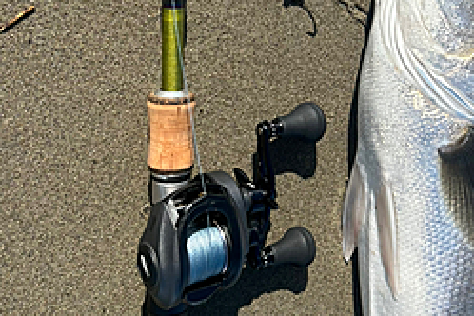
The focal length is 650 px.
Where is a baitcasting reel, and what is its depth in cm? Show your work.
Pixel: (221, 223)
Endpoints: (151, 303), (324, 117)
Span in pixels = sqrt((324 - 151)**2 + (303 - 117)**2) = 254 px
Real span ~ 12.1 cm
Distance from the camera = focal length * real span / span in pixels = 650 * 12.1 / 254 = 31.0 cm
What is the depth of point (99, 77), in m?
0.334
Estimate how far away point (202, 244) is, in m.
0.306
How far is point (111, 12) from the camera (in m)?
0.332
